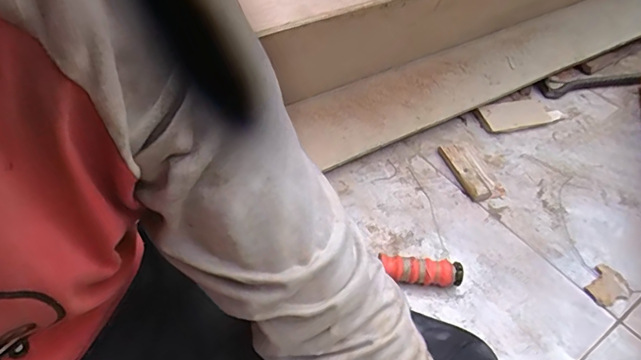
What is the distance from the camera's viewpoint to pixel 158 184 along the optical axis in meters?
0.23

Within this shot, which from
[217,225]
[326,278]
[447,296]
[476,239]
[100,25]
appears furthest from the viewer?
[476,239]

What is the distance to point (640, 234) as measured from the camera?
659 mm

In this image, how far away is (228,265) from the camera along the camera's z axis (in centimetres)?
26.3

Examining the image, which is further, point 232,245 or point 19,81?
point 232,245

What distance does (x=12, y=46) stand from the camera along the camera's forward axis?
172 mm

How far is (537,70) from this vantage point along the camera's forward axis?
852mm

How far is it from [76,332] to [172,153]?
0.17m

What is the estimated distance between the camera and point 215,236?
0.25 metres

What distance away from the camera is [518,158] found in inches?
29.92

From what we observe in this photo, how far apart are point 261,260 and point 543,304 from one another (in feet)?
1.52

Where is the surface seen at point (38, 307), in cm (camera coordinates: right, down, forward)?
(-13.3, 6.0, 22.4)

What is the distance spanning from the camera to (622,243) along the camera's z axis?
2.137 ft

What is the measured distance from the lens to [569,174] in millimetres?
733

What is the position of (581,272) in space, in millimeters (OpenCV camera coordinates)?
(339, 121, 616)

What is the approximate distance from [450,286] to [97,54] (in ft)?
1.67

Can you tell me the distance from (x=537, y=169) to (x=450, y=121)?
15.9 centimetres

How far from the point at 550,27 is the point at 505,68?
138mm

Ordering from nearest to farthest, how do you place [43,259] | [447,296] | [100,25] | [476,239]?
[100,25] < [43,259] < [447,296] < [476,239]

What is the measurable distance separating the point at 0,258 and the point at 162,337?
18.2cm

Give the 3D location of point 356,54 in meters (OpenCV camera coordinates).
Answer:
(0.051, -0.178, 0.676)
